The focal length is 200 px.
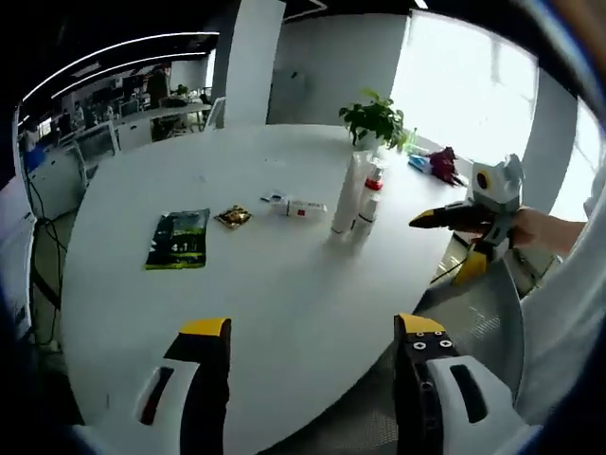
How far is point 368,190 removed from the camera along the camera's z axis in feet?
1.125

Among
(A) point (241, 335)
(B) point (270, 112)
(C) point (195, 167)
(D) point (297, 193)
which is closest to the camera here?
(A) point (241, 335)

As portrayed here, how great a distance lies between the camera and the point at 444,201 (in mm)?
724

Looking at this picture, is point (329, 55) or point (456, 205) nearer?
point (456, 205)

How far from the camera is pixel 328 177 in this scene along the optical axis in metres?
0.636

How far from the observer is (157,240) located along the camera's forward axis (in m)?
0.307

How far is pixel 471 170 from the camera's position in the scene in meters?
1.583

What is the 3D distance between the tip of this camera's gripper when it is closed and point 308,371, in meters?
0.150

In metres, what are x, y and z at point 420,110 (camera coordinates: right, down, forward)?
(1.366, -1.396, 1.814)

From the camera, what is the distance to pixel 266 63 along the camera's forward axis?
2.149 m

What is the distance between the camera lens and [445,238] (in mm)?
491

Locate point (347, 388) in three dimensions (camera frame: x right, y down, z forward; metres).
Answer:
(0.050, 0.201, 0.187)

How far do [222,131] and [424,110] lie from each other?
221.5 centimetres

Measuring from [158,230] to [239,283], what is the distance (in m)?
0.216

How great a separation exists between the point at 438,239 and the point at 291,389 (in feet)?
1.704

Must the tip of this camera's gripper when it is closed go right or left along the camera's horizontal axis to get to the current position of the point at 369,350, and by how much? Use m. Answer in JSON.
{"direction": "right", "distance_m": 0.091}

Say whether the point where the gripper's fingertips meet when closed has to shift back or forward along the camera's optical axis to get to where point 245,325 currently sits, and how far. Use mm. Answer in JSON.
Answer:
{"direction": "forward", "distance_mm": 112}

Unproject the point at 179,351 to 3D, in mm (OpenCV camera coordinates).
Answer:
(-58, 56, 64)

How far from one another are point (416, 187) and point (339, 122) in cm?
230.1

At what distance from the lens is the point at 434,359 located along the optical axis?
0.184ft

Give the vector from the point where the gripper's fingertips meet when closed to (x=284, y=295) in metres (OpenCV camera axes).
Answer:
(-0.031, 0.051, 0.162)

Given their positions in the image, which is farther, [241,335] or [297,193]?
[297,193]

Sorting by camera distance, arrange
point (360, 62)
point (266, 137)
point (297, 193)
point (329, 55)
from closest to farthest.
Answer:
point (297, 193), point (266, 137), point (360, 62), point (329, 55)

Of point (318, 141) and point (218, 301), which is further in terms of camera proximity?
point (318, 141)

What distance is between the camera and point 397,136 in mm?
891

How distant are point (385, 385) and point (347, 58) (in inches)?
127.57

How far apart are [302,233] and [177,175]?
43.2cm
